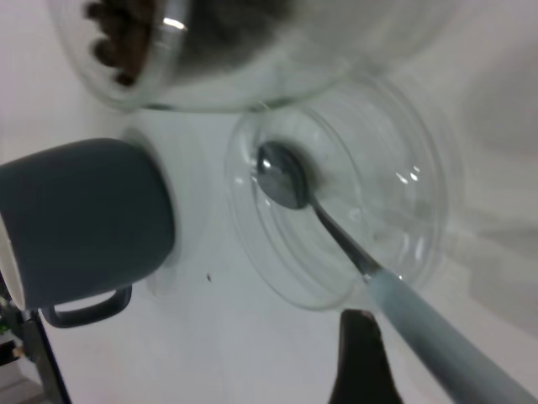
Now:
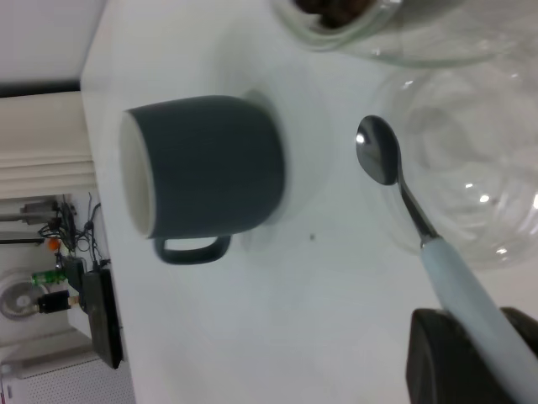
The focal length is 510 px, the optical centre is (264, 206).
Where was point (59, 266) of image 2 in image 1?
[1, 317]
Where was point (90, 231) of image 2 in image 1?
hidden
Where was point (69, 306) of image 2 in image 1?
[16, 357]
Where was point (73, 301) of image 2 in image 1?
[19, 352]
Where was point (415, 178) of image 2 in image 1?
[289, 213]
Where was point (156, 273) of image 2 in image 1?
hidden
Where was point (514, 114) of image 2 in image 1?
[364, 141]
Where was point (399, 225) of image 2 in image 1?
[284, 262]
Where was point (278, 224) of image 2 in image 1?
[177, 266]
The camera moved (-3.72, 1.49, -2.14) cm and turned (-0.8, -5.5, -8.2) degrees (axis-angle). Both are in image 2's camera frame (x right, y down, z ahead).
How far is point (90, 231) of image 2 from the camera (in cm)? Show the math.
Same point in image 1: hidden, so can't triangulate
Estimated depth ~ 143.9 cm
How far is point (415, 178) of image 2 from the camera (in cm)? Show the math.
Same point in image 1: (289, 213)
Lens distortion: small
Corrected for the turn = (289, 213) rotated by (0.8, 5.5, 8.2) degrees = (338, 213)
Disparity in x = 338 - 415 = -77 px
Pixels from centre = 338 - 264 = 74 px
Depth = (focal length * move right - pixels from centre * move ahead) / disparity = (510 * (-3.72) - 74 * (-2.14)) / (-77) = (-1897.2 - (-158.36)) / (-77) = -1738.84 / (-77) = 22.6 cm
